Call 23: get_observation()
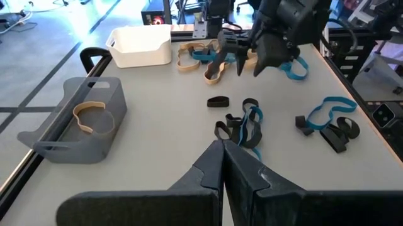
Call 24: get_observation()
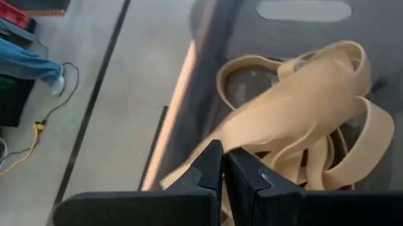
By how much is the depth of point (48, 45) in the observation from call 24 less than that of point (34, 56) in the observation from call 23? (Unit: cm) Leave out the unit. 51.3
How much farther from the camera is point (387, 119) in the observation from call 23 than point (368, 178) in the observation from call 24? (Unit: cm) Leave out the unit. 27.0
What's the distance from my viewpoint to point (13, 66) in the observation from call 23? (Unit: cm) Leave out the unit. 236.5
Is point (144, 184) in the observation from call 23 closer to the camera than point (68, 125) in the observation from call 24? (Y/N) Y
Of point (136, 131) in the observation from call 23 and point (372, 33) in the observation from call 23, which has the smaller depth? point (136, 131) in the observation from call 23
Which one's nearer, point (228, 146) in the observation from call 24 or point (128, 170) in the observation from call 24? point (228, 146) in the observation from call 24
